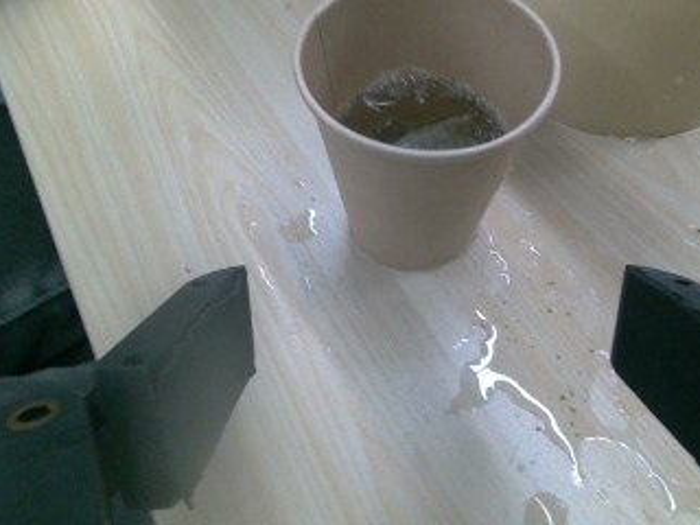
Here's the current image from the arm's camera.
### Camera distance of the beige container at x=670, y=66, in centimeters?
17.5 cm

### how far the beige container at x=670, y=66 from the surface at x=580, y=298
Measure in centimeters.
9.8 cm

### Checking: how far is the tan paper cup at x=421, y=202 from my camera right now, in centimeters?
13.7 cm

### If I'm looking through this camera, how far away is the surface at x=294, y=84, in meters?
0.242 m

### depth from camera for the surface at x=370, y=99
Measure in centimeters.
17.4 cm

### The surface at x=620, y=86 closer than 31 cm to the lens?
Yes

